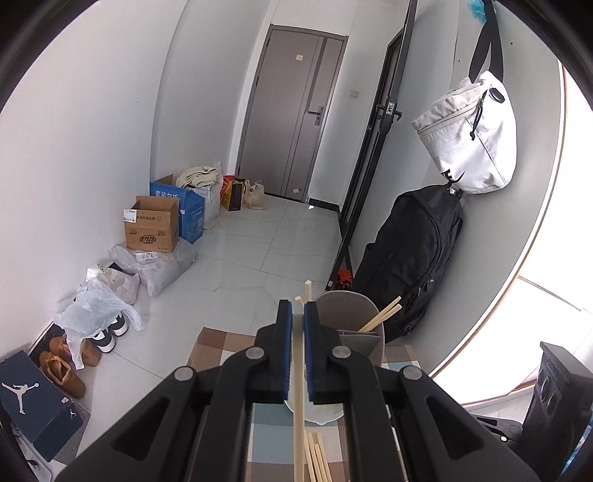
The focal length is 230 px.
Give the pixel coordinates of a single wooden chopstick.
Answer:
(298, 400)

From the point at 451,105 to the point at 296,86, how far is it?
2.258 meters

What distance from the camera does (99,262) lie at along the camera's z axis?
775 mm

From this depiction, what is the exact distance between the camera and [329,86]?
1897 millimetres

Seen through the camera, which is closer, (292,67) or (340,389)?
(340,389)

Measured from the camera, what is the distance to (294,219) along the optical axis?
2.074 m

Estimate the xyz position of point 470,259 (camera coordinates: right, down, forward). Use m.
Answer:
(0.397, 0.016, 0.407)

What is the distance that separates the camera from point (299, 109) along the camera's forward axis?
2.064m

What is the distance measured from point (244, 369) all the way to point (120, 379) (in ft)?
2.781

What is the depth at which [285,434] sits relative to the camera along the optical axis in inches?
9.78

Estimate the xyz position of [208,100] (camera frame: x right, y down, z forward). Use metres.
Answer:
(-0.680, -1.180, 1.388)

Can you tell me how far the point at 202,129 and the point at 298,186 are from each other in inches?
50.46

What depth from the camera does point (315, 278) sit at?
1348 millimetres

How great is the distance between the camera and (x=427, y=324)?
20.28 inches

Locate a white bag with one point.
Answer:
[471, 140]

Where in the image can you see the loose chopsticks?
(316,455)

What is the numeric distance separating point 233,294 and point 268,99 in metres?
2.077

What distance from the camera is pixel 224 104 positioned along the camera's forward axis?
1.688 m

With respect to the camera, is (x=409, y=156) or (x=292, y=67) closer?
(x=409, y=156)

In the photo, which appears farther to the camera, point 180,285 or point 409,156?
point 180,285

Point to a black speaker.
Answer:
[559,404]
